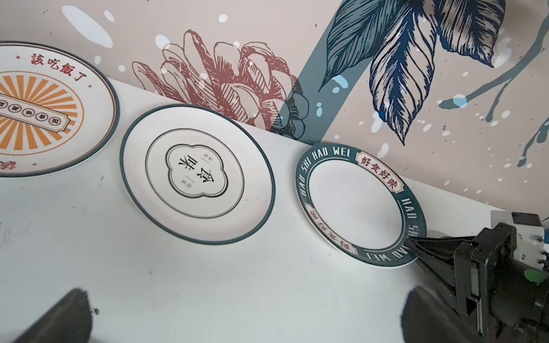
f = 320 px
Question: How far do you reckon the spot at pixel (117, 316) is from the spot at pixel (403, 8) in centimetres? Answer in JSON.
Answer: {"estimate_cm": 43.3}

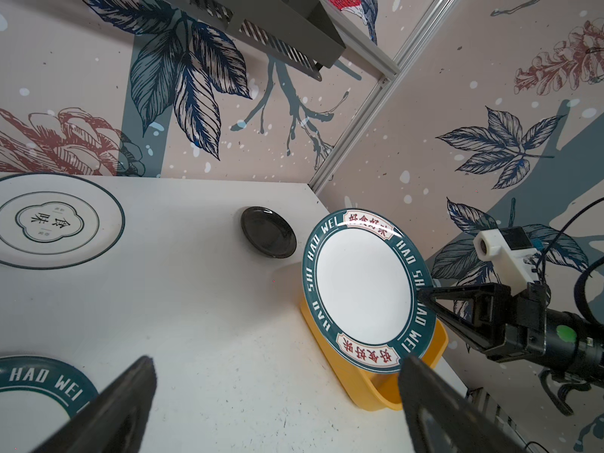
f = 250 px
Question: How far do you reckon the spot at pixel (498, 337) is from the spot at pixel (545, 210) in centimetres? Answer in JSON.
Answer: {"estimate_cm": 47.0}

